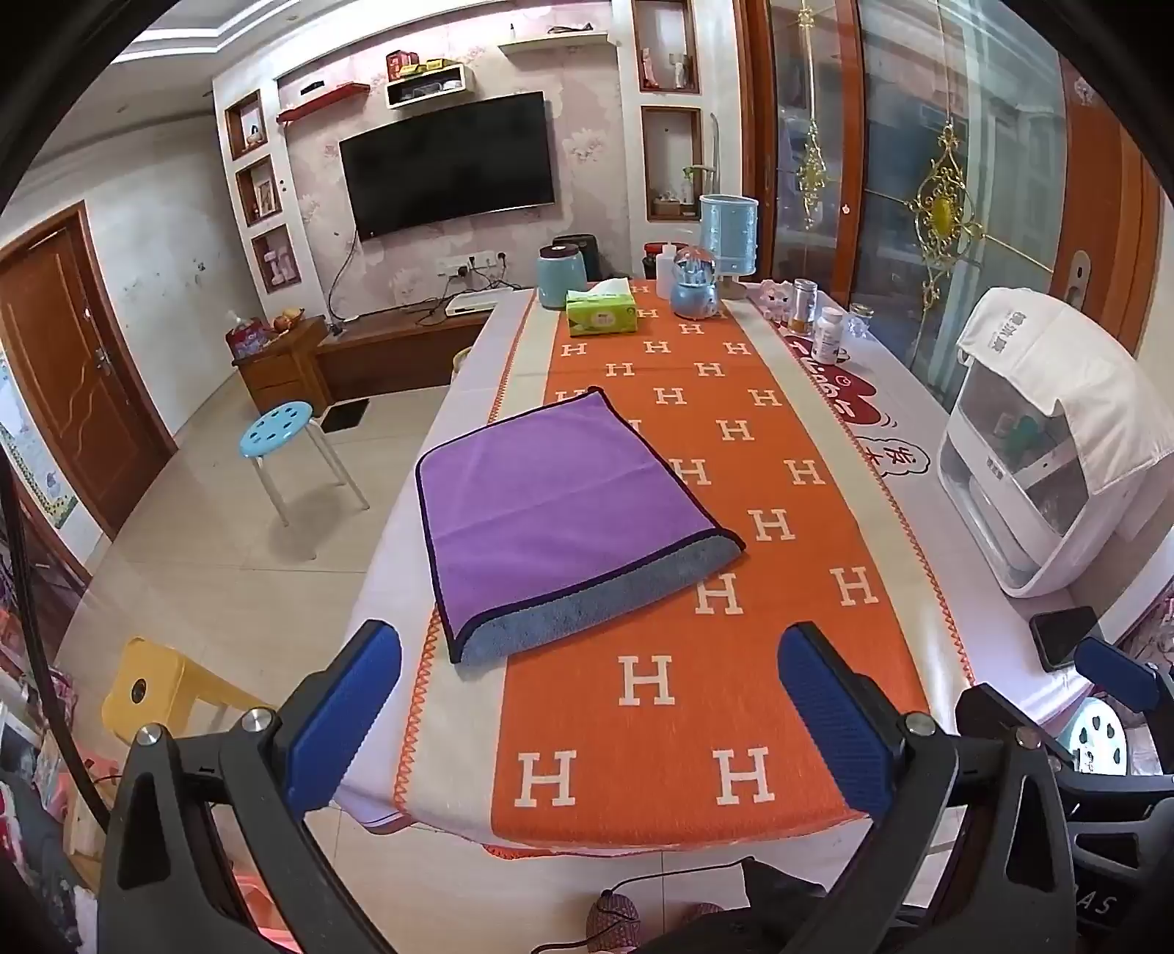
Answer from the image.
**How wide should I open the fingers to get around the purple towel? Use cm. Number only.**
29.6

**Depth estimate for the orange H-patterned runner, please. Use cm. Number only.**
32.4

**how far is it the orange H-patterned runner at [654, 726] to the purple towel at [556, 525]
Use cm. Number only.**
23.9

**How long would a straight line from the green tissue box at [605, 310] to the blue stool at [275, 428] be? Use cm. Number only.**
122.2

